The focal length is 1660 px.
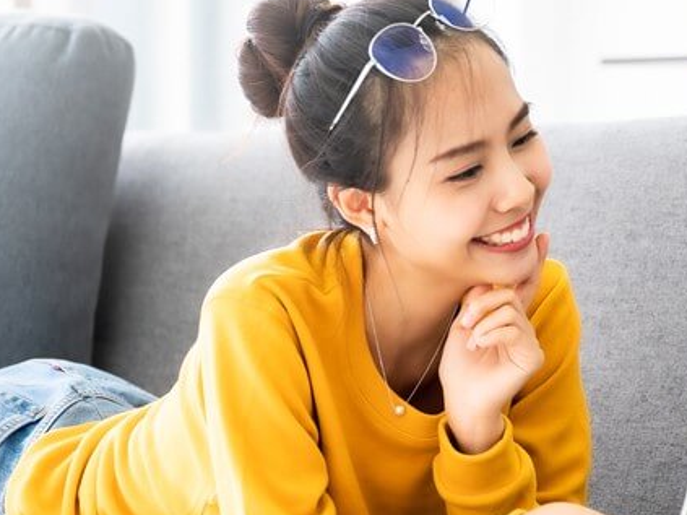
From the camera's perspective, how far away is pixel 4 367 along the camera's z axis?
2094mm

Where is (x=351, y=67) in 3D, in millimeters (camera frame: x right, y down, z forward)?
(7, -160, 1399)

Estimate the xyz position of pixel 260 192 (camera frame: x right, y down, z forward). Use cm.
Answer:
(-11, -8, 216)

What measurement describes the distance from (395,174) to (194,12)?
253cm

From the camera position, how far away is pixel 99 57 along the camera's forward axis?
7.33ft

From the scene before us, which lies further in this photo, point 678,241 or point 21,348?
point 21,348

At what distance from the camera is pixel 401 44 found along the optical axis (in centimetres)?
138

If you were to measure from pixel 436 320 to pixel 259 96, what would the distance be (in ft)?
0.84

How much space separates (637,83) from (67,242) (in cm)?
235

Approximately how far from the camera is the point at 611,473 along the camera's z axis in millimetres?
1799

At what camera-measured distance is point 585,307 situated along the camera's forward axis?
6.08ft

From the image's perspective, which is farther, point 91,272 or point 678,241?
point 91,272

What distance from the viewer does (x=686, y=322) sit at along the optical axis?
69.8 inches

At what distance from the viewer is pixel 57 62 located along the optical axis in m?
2.21

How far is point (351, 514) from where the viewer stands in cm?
143

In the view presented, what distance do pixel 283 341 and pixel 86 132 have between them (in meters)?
0.92

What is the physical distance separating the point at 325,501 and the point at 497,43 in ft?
1.39

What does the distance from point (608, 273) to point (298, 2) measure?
56 cm

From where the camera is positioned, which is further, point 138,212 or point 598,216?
point 138,212

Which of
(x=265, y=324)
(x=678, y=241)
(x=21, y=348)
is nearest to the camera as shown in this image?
(x=265, y=324)

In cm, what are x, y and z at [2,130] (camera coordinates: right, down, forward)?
(-45, -17, 218)

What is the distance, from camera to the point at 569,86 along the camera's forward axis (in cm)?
439

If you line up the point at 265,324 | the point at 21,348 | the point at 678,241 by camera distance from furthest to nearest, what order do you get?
the point at 21,348, the point at 678,241, the point at 265,324
